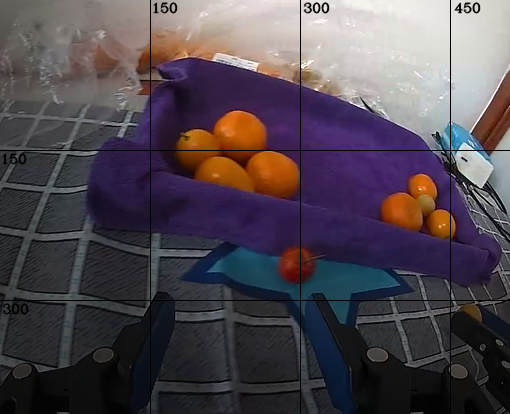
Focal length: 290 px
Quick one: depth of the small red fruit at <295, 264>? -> approximately 0.167 metres
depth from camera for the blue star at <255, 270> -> approximately 0.174 metres
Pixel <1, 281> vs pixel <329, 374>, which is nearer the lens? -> pixel <329, 374>
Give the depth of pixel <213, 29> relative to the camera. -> approximately 0.328 metres
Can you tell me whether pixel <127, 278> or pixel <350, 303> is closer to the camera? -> pixel <127, 278>
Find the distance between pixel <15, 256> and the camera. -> approximately 0.124 metres
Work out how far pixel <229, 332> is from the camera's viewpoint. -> approximately 0.140 metres
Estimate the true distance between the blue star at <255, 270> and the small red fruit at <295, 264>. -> approximately 0.026 metres
